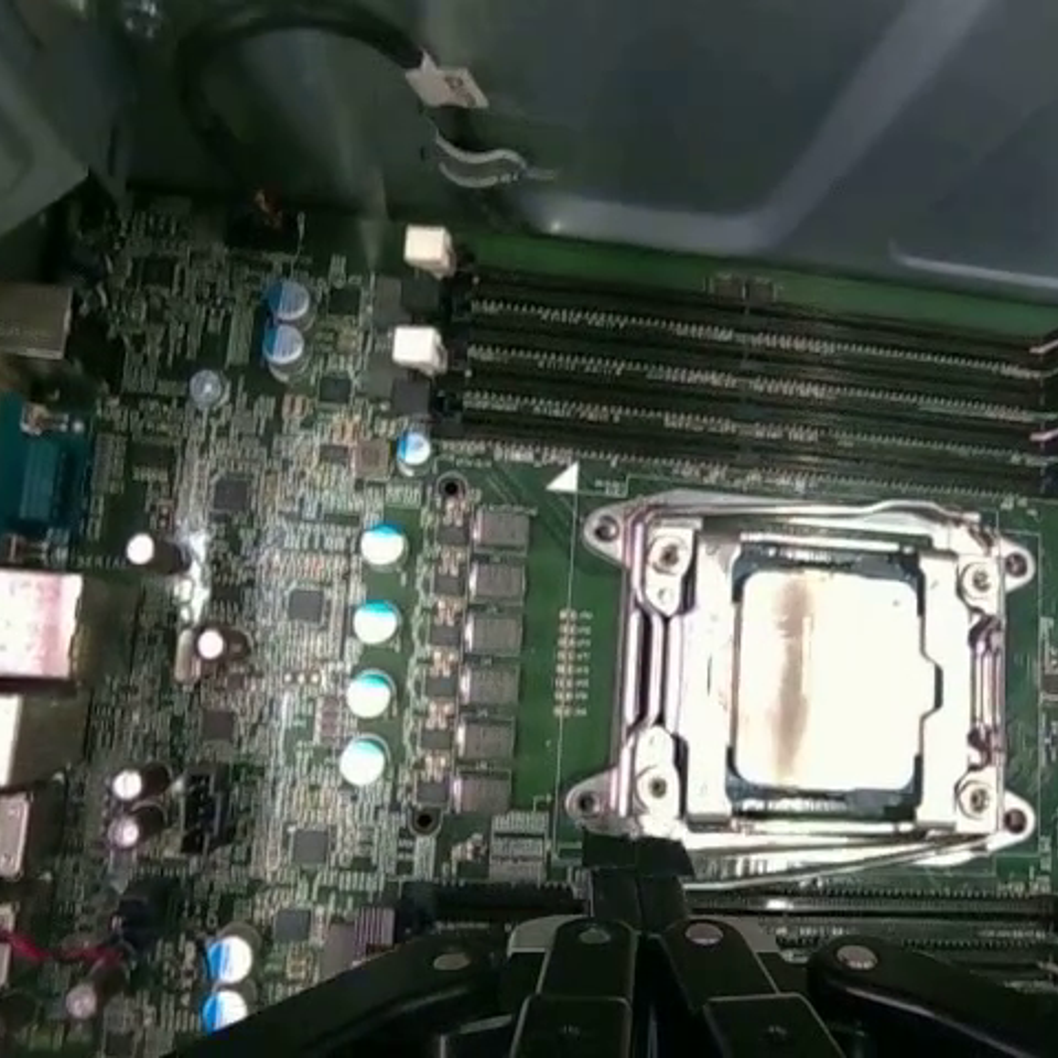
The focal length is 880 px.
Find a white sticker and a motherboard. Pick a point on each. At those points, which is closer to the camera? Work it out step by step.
White sticker: pixel (441, 87), depth ≈ 14.6 cm
Motherboard: pixel (497, 549), depth ≈ 18.0 cm
Comparison: 14.6 < 18.0
Closer: white sticker
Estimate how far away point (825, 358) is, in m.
0.19
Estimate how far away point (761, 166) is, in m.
0.17
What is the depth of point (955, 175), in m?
0.16
